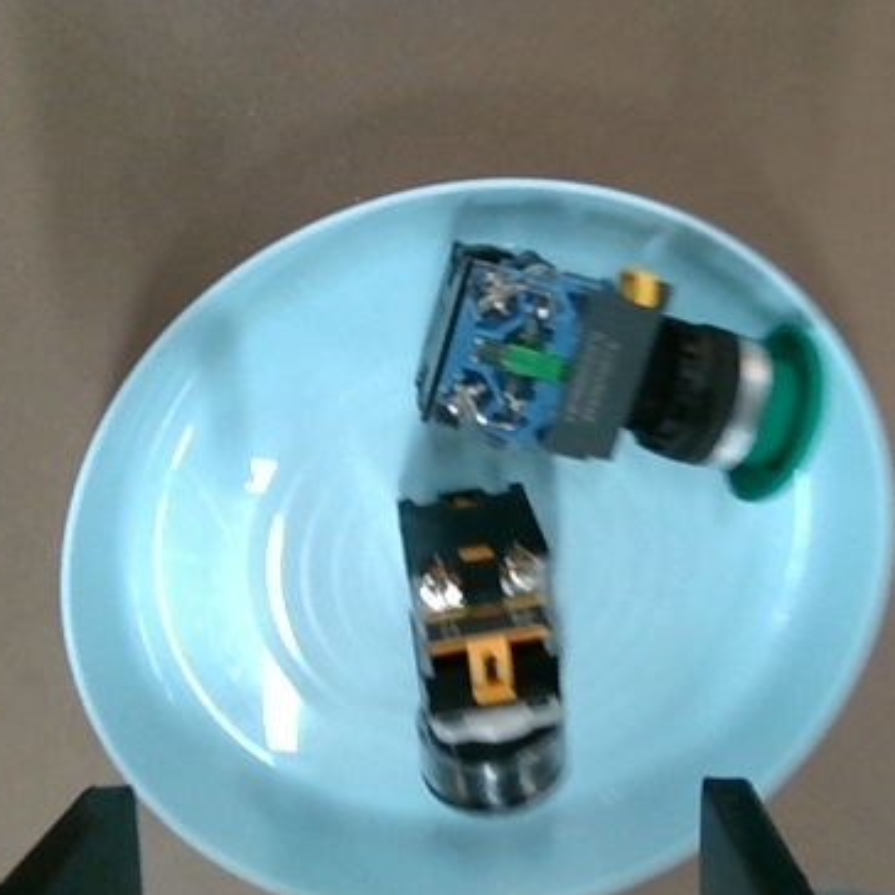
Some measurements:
Across, is the blue plate bigger than 10 inches? (yes/no)

no

Along the viewing direction, how far away is the blue plate, in inches?

Looks like 9 inches.

